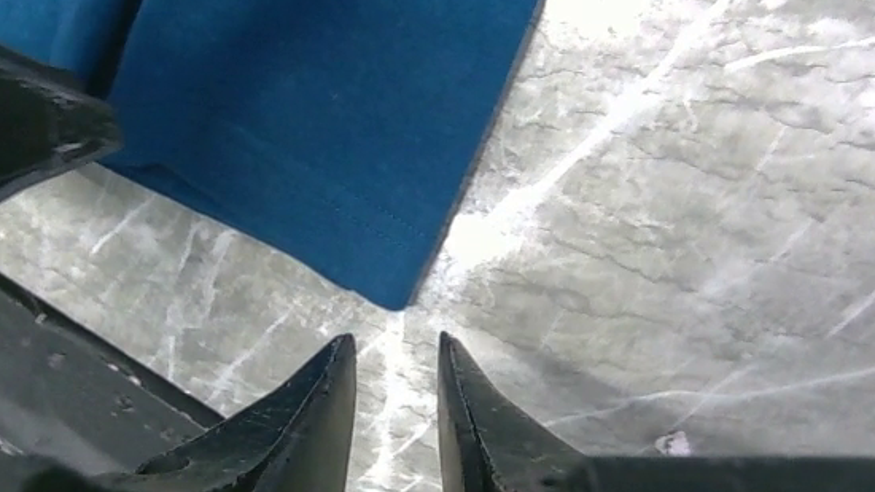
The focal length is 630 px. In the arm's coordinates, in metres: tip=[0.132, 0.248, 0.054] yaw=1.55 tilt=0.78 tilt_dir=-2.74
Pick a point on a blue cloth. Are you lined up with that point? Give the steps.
Blue cloth: pixel (299, 56)
Spot straight below the gripper: (457, 312)
Offset right in the picture ≈ -0.049 m
Offset up in the picture ≈ 0.076 m
Picture right, in the arm's axes = (cos(yaw), sin(yaw)) = (cos(1.55), sin(1.55)) = (0.021, 1.000)
Picture up, in the arm's axes = (-sin(yaw), cos(yaw)) = (-1.000, 0.021)
Move = offset right × picture right + offset up × picture up = -0.049 × (0.021, 1.000) + 0.076 × (-1.000, 0.021) = (-0.077, -0.047) m
New position = tip + move = (0.132, 0.248) + (-0.077, -0.047) = (0.055, 0.201) m
Length of the move = √((-0.077)² + (-0.047)²) = 0.090 m
Lined up (within 0.02 m)? 0.090 ≥ 0.02, so no
